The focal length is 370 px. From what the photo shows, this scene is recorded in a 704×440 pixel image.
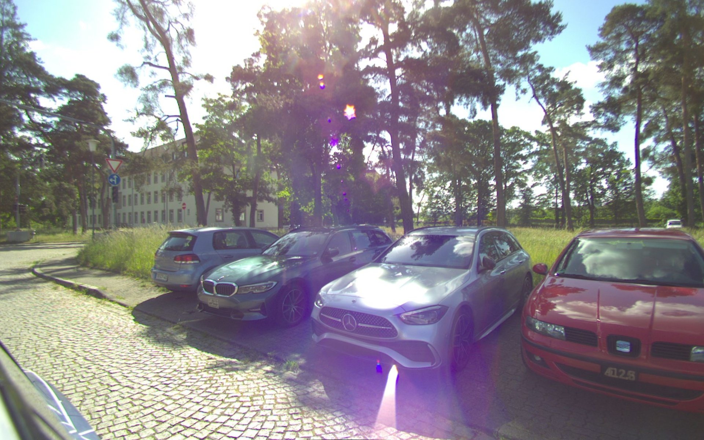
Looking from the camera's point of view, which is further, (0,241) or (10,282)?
(0,241)

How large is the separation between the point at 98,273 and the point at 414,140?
1085 cm

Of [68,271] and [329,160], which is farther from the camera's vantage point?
[68,271]

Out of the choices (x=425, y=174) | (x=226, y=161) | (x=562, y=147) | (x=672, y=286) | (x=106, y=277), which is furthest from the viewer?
(x=562, y=147)

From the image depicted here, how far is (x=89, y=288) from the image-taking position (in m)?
8.50

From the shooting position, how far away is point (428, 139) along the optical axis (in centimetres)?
1328

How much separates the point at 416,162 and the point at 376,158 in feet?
12.3

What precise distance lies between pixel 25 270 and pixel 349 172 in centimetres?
1791

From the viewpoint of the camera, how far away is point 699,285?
10.5ft

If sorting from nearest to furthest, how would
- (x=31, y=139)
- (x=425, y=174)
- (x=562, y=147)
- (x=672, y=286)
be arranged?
1. (x=672, y=286)
2. (x=425, y=174)
3. (x=31, y=139)
4. (x=562, y=147)

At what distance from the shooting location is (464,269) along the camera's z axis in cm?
438

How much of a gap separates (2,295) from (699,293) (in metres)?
11.8

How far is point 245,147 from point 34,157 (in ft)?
65.2

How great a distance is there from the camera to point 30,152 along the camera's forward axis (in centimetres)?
3403

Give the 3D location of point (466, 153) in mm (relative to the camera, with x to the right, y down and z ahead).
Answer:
(16867, -8940, 51431)

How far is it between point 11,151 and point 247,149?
864 inches

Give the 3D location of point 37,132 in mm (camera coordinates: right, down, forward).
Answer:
(-29374, -7977, 34811)

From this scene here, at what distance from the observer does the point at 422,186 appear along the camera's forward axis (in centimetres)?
1479

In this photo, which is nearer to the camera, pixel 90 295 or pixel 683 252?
pixel 683 252

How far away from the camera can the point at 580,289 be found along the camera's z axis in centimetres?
622

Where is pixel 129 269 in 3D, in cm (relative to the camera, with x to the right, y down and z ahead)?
(-634, 144, 1069)

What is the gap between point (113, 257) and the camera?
12287 mm

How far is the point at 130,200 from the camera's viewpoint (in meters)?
74.3
